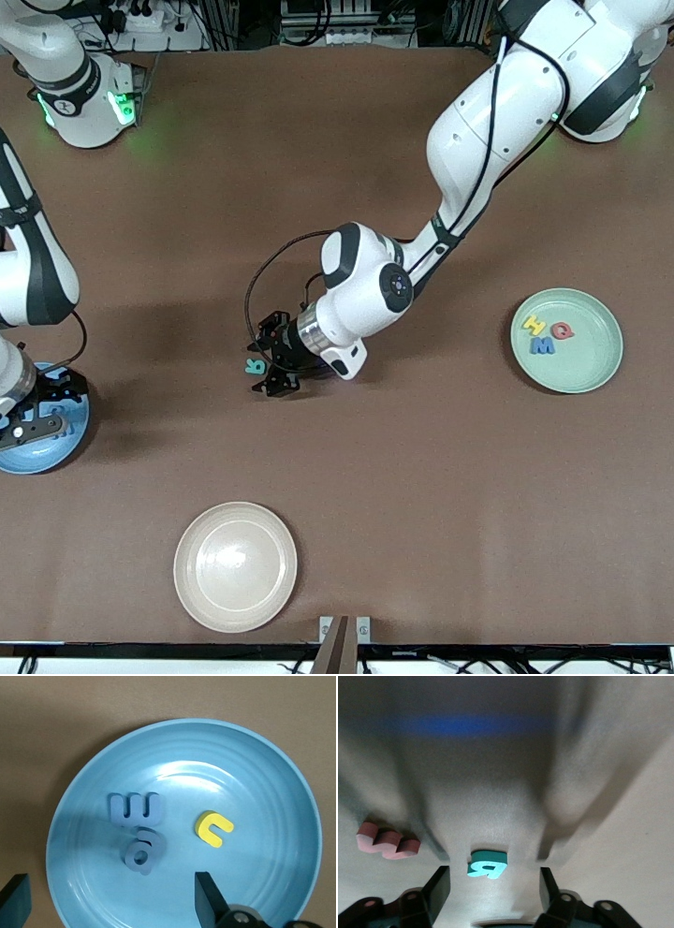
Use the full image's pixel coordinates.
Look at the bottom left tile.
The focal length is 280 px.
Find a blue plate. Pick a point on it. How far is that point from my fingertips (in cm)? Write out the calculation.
Where the fingertips would meet: pixel (112, 876), depth ≈ 16.4 cm
Blue plate: pixel (274, 782), depth ≈ 20.5 cm
Forward = object depth - fingertip depth = 20.5 - 16.4 = 4.1 cm
Right of the fingertips ≈ 11.6 cm
Down from the fingertips ≈ -5.5 cm
Straight-line distance = √(forward² + right² + down²) = √(4.1² + 11.6² + (-5.5)²) = 13.5 cm
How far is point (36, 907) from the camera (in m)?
0.21
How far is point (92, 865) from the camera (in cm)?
20.9
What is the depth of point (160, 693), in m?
0.20
